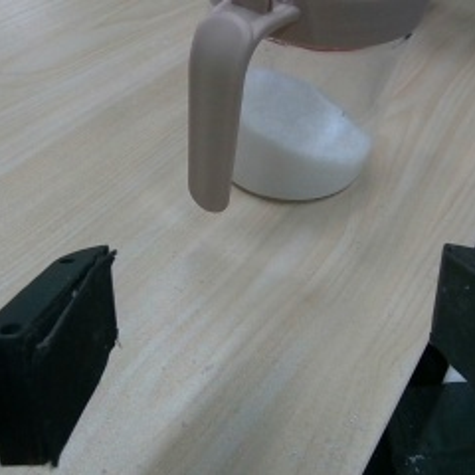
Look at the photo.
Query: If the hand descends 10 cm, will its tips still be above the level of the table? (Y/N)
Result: N
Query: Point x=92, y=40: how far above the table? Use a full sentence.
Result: Relative to the table, the height of point x=92, y=40 is 0.0 cm.
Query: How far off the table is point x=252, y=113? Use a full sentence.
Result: Measured up from the table, point x=252, y=113 is at 4.5 cm.
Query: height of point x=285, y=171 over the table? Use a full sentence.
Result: Relative to the table, the height of point x=285, y=171 is 1.9 cm.
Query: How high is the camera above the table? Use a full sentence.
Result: The lens's height over the table is 14.7 cm.
